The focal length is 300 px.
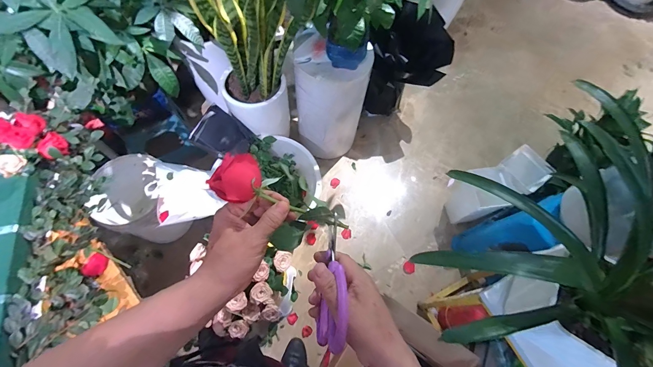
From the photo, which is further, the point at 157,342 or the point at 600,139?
the point at 600,139

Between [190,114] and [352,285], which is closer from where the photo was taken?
[352,285]

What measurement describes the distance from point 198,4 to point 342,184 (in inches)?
36.78

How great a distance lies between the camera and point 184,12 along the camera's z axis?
3.353 feet

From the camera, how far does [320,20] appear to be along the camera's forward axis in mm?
844

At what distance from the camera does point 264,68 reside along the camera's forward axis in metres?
1.052

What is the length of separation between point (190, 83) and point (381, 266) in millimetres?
1362

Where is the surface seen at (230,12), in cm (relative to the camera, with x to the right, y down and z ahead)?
(-28.2, -50.6, 87.6)

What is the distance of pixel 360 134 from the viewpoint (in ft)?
5.171

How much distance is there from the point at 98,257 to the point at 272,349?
738mm

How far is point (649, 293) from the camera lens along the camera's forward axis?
1.671 ft

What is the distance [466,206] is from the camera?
49.82 inches

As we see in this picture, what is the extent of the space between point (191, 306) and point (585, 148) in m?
0.781

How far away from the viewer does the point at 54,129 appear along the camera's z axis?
795 mm

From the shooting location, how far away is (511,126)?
1573 mm

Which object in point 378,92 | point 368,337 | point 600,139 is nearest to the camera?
point 368,337

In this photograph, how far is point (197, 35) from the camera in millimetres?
967

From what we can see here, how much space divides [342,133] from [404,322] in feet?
2.748

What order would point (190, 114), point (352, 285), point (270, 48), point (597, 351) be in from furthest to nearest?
1. point (190, 114)
2. point (270, 48)
3. point (597, 351)
4. point (352, 285)

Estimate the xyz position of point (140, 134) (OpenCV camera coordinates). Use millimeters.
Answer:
(-788, -208, 1258)

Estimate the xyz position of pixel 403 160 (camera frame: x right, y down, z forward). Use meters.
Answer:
(0.394, -0.121, 1.529)

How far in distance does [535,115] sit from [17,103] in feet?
6.741

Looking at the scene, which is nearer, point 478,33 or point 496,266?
point 496,266
